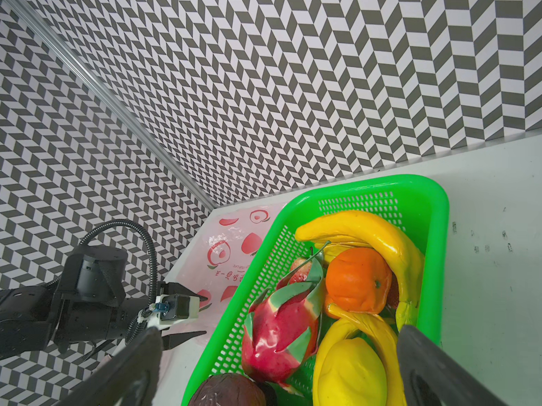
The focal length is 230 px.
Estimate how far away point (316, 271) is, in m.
0.346
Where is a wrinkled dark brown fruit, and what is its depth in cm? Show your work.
Position in the image: (229, 389)
Edge pixels: (198, 389), (260, 389)
Span in the image = 260 − 198 = 62 px
Physical span ≈ 6.5 cm
Depth = focal length × physical span / span in the image = 230 × 6.5 / 62 = 24.1 cm
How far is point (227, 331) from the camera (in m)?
0.322
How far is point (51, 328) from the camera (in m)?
0.303
